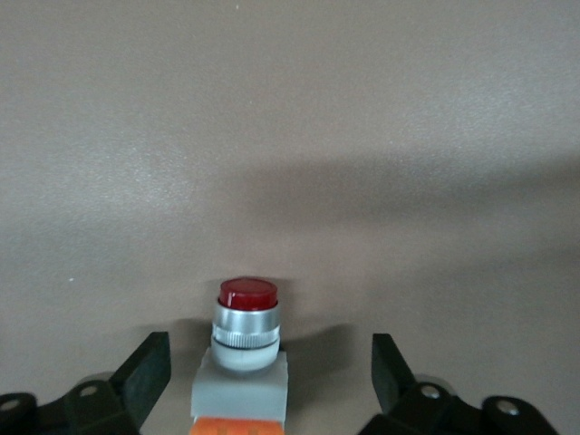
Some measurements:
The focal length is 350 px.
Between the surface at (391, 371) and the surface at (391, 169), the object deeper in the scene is the surface at (391, 169).
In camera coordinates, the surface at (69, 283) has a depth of 15.6 cm.
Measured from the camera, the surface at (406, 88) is 15.2 cm away.
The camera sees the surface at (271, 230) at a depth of 15.7 cm.
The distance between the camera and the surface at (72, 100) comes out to 14.7 cm.
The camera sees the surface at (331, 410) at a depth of 16.8 cm.
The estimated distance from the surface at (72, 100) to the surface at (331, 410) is 18.2 cm.
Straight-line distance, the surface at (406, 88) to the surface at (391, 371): 11.5 cm.
